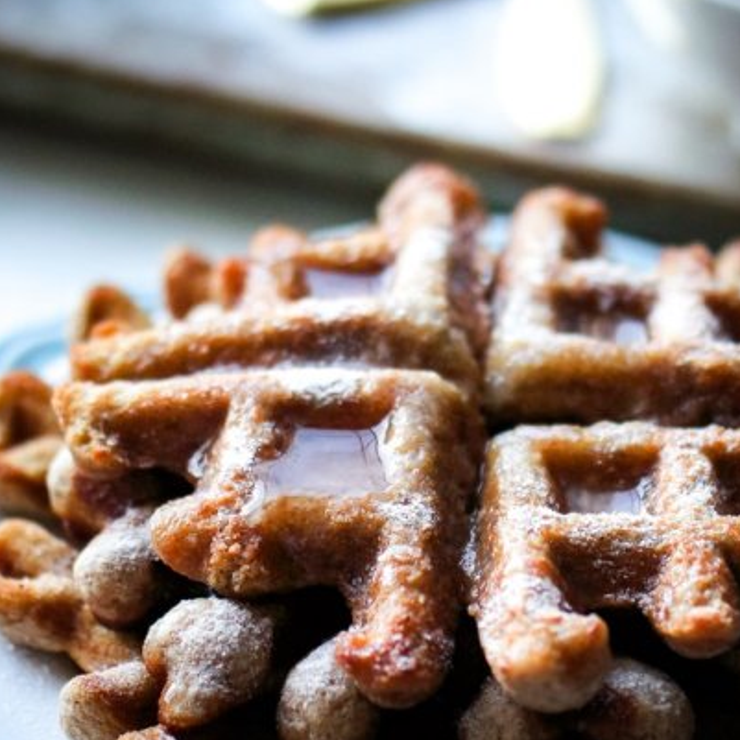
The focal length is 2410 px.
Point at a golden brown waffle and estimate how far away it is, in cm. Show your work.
Pixel: (307, 495)
Edge pixels: (71, 384), (462, 580)
Apparent span = sqrt((462 - 71)^2 + (580 - 384)^2) = 437 px
Real span: about 8.0 cm
Distance from the camera = focal length * real span / apparent span = 2410 * 8.0 / 437 = 44.1 cm
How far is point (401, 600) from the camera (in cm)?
41.4
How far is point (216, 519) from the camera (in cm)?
42.9
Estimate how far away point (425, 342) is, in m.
0.467
